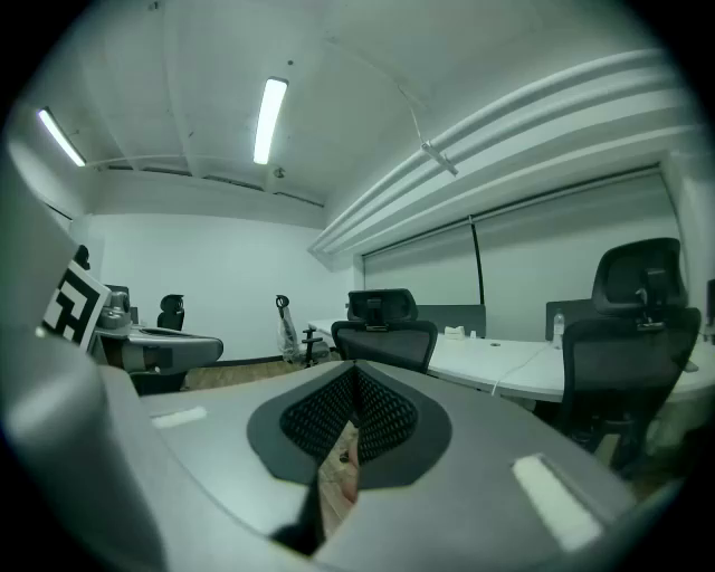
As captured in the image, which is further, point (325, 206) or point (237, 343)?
point (325, 206)

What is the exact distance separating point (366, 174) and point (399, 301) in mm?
2198

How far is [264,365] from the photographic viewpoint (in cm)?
228.9

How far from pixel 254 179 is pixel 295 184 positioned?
779 mm

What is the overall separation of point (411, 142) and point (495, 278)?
1669 mm

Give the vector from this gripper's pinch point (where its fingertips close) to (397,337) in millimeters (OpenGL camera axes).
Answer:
(178, -192, -605)

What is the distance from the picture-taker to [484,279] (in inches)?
48.80

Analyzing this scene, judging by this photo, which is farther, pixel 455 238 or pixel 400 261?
pixel 400 261

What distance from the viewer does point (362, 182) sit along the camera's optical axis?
7.529 feet

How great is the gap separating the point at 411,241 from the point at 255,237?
245.6 centimetres

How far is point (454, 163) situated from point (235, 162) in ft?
10.167

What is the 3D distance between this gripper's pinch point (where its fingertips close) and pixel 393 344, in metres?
0.682

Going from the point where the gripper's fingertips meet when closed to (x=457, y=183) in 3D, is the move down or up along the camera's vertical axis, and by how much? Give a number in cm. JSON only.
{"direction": "up", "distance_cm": 85.3}

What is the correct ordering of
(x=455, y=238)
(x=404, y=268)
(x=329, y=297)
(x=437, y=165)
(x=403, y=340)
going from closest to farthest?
(x=403, y=340) → (x=437, y=165) → (x=455, y=238) → (x=404, y=268) → (x=329, y=297)

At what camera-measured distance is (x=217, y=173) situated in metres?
2.140

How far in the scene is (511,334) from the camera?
1.026 metres

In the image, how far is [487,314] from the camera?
3.956 ft

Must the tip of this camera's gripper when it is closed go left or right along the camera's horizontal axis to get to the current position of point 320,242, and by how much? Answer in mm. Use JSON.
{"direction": "left", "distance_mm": 616}

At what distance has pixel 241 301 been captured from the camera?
2320mm

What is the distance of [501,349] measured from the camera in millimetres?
775

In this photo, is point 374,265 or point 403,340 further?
point 374,265

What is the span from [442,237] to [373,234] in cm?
93.4

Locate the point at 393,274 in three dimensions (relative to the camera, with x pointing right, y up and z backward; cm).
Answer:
(45.6, 10.2, -213.9)

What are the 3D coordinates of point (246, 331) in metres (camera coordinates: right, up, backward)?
(-1.742, -0.764, -2.297)

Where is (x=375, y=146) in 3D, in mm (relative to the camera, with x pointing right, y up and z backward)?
(249, 1914, -2008)

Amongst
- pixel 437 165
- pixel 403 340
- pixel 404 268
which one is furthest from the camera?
pixel 404 268

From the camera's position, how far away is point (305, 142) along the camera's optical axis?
1.896 m
